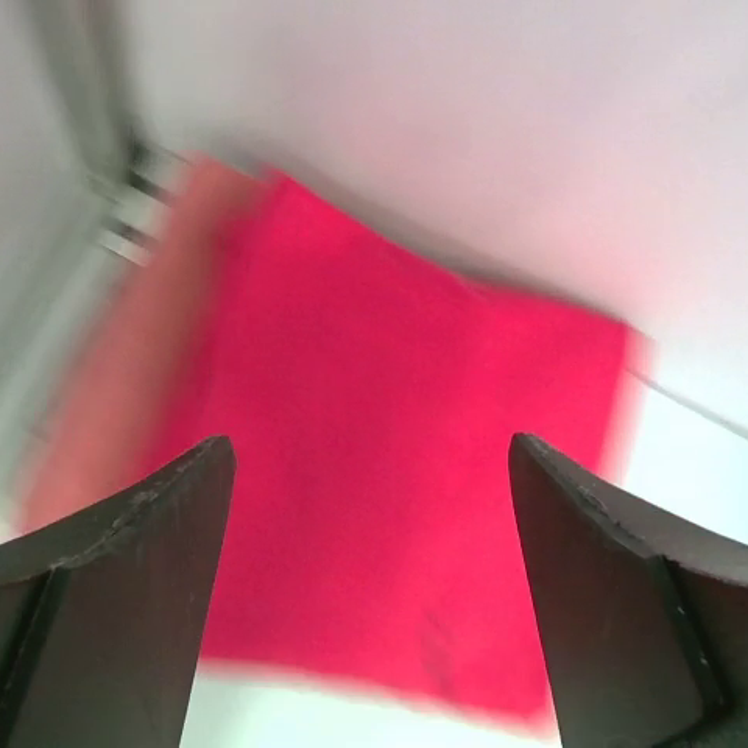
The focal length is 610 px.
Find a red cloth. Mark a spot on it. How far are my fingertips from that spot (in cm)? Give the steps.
Where the fingertips would meet: pixel (366, 445), depth ≈ 14.9 cm
Red cloth: pixel (368, 377), depth ≈ 30.0 cm
Forward = object depth - fingertip depth = 30.0 - 14.9 = 15.1 cm
Right of the fingertips ≈ -0.1 cm
Down from the fingertips ≈ -1.5 cm
Straight-line distance = √(forward² + right² + down²) = √(15.1² + (-0.1)² + (-1.5)²) = 15.2 cm
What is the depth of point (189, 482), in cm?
11.5
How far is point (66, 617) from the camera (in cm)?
7.1
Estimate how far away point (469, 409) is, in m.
0.307
